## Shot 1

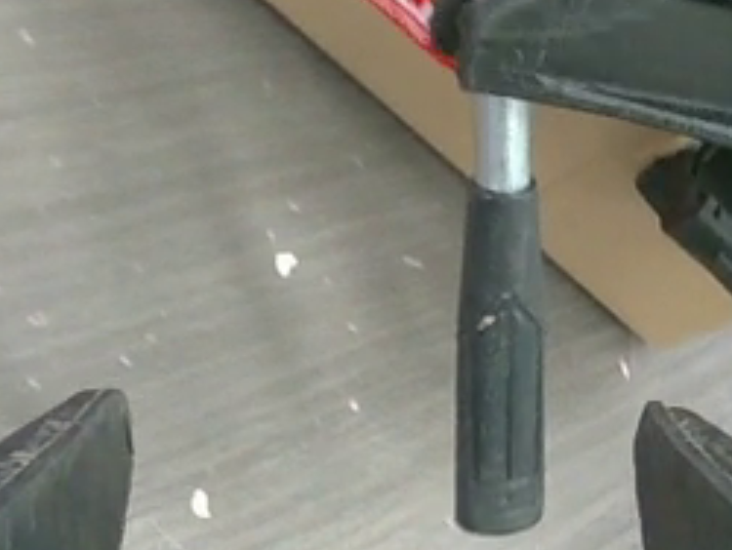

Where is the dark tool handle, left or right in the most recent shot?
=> Right
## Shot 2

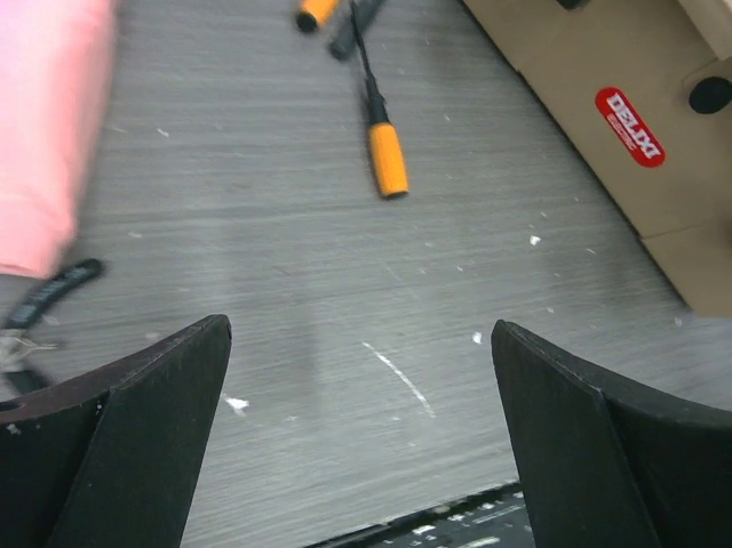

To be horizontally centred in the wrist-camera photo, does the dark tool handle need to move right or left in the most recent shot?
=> Right
